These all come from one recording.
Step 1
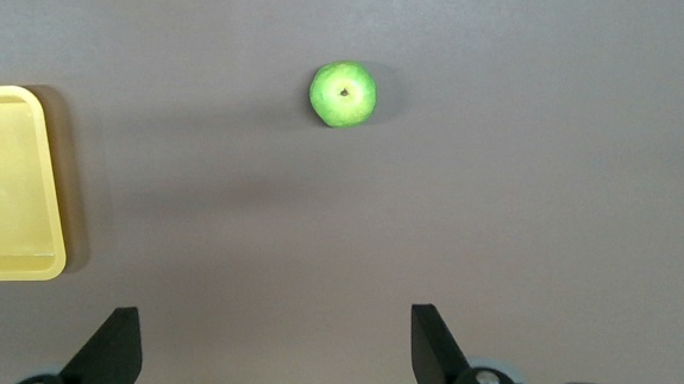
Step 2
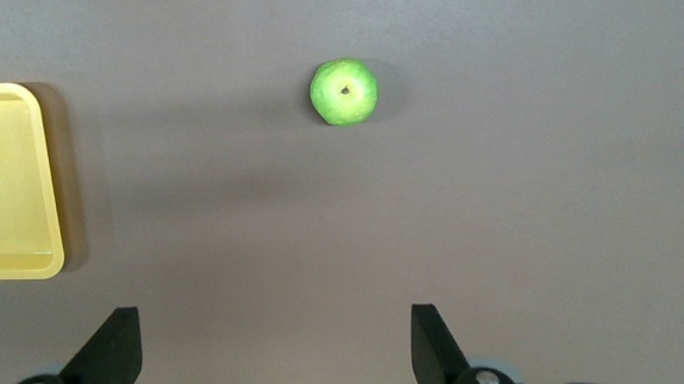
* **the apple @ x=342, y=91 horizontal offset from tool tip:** Right by 54 mm
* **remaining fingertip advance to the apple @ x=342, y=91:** 349 mm
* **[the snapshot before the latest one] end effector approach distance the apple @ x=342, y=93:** 357 mm
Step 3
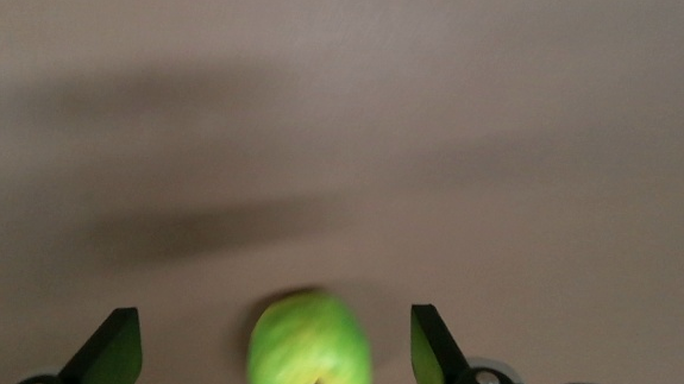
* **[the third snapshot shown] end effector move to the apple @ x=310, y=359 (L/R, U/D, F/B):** Right by 14 mm, then down by 73 mm, then forward by 90 mm
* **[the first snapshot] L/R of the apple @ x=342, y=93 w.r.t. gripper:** Right
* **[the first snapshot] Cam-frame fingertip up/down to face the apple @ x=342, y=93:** Up
